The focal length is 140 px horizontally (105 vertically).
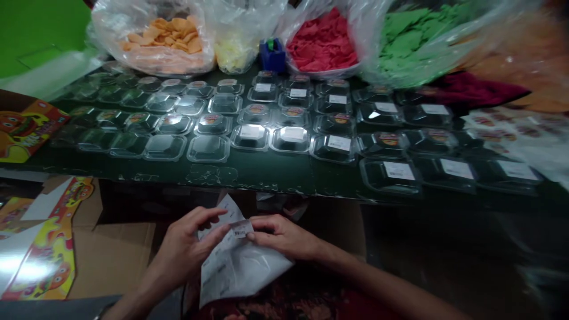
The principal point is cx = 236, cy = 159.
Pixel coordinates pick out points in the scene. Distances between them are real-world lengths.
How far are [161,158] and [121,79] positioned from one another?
1.323 ft

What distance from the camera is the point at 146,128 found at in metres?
0.341

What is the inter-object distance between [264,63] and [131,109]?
44.3 centimetres

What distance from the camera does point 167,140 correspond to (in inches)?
12.66

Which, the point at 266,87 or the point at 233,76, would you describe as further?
the point at 233,76

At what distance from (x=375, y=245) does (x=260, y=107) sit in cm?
122.6

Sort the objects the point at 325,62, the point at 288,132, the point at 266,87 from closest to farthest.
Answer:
the point at 288,132 → the point at 266,87 → the point at 325,62

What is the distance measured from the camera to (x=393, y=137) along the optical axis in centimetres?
26.4

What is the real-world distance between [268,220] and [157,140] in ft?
1.039

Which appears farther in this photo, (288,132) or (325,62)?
(325,62)

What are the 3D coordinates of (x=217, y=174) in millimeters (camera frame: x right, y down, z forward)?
(-38, 38, 272)

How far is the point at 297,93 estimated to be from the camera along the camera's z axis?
34.4 centimetres

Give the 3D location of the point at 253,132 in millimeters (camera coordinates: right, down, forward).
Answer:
(34, -76, 289)

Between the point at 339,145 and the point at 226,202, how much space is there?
0.298 m

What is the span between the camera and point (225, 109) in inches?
14.07

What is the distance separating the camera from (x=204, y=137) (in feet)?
1.044

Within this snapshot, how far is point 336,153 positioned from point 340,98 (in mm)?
186

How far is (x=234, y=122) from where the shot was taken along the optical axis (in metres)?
0.340

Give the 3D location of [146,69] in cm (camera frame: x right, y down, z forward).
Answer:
(-28.3, -37.3, 43.3)

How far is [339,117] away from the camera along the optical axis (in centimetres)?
29.9

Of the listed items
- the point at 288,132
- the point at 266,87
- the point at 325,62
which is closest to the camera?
the point at 288,132

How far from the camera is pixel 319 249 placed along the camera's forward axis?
0.192 m
